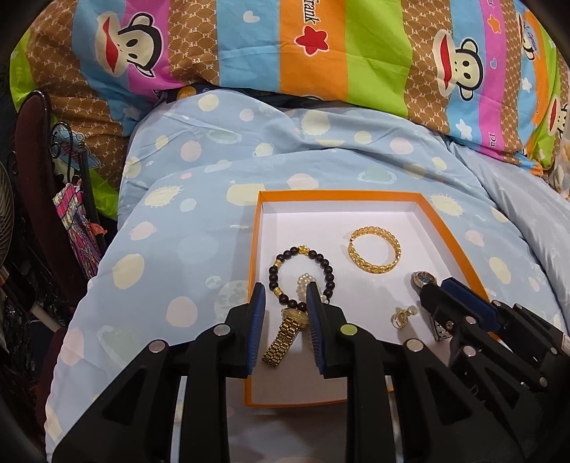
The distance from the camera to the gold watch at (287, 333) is 0.144 meters.
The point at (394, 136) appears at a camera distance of 0.361 meters.
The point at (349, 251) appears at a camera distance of 0.209 meters.
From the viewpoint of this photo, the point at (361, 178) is 0.324 meters away.
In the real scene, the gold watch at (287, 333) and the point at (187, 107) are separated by 0.463 meters, point to point.
